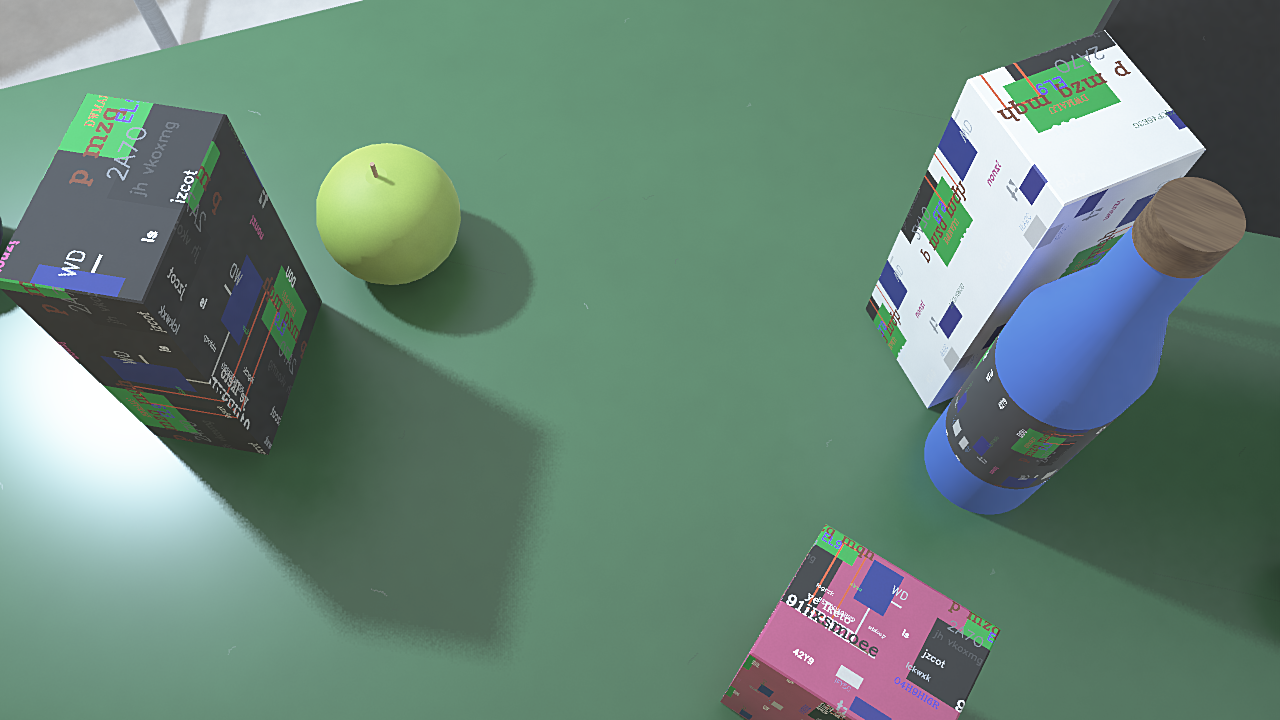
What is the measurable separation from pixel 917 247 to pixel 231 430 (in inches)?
13.85

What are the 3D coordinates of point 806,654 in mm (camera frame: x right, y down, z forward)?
(62, 109, 386)

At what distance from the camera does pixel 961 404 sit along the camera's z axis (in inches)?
19.46

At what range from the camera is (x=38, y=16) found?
1665 millimetres

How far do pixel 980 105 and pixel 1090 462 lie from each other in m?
0.232

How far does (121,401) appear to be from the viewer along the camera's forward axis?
1.666 feet

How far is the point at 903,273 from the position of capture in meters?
0.533

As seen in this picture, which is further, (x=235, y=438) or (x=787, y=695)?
(x=235, y=438)

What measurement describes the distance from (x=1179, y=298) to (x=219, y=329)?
39.3 cm

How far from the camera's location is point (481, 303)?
1.931ft

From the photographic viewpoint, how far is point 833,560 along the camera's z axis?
0.402 m

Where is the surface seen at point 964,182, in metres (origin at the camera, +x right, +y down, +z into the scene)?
(0.140, -0.077, 0.450)

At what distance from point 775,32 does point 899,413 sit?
27.7 centimetres

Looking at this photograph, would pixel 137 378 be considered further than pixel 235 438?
No

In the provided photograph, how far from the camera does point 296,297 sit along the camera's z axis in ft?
1.798

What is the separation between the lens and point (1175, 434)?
1.845 feet

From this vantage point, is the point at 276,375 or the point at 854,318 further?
the point at 854,318
